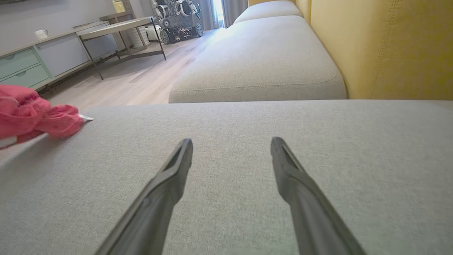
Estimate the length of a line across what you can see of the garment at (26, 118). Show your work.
Physical size ≈ 10.1 cm
Edge pixels: (23, 142), (31, 89)
Size in the image = sqrt((31 - 23)^2 + (142 - 89)^2) = 54 px
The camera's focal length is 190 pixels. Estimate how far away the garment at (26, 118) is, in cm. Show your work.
Distance from the camera = focal length * physical size / size in the image = 190 * 10.1 / 54 = 35.5 cm
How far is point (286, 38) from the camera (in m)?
0.838
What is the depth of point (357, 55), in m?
0.496
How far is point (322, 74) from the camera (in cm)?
55.6
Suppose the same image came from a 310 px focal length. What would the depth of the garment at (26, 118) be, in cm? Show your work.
Distance from the camera = focal length * physical size / size in the image = 310 * 10.1 / 54 = 58.0 cm
